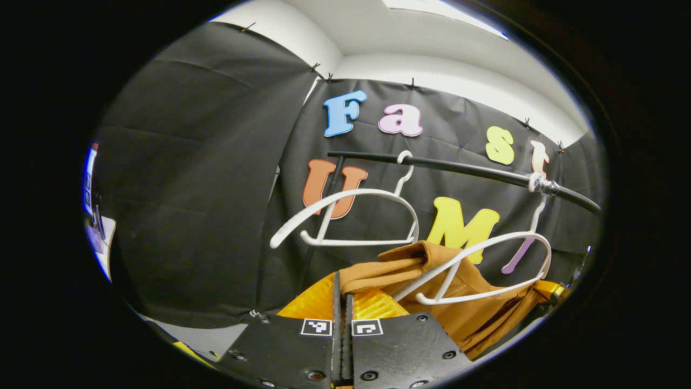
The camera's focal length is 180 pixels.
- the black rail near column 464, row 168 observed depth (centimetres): 20.5
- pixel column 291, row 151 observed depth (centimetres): 84.3
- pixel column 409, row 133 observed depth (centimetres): 74.3
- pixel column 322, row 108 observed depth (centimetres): 89.0
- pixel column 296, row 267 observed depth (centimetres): 80.3
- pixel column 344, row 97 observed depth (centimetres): 86.0
